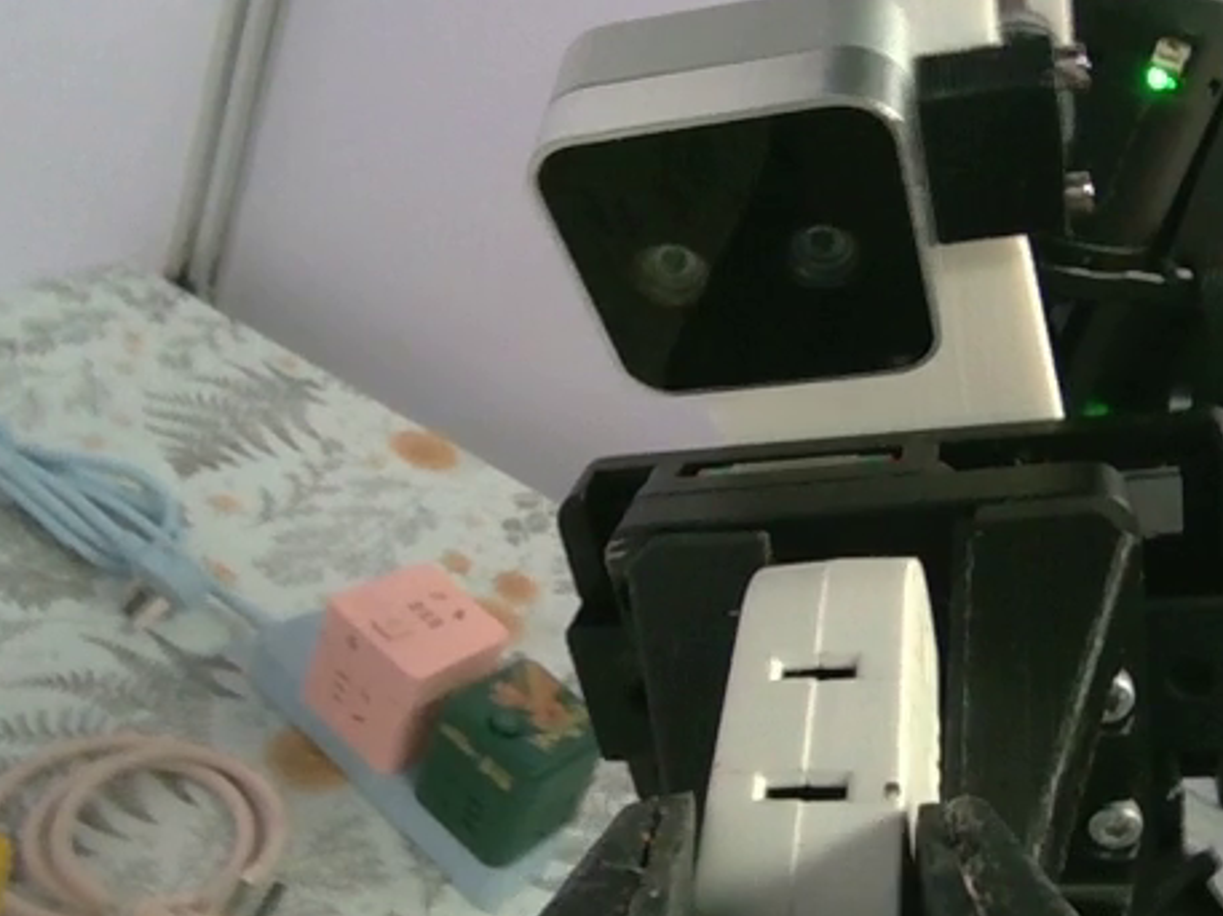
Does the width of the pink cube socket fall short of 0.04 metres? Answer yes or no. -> no
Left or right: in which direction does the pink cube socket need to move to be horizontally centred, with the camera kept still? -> right
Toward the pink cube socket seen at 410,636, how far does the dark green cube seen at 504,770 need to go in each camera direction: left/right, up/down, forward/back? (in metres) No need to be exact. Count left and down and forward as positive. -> 0.05, -0.05, 0.03
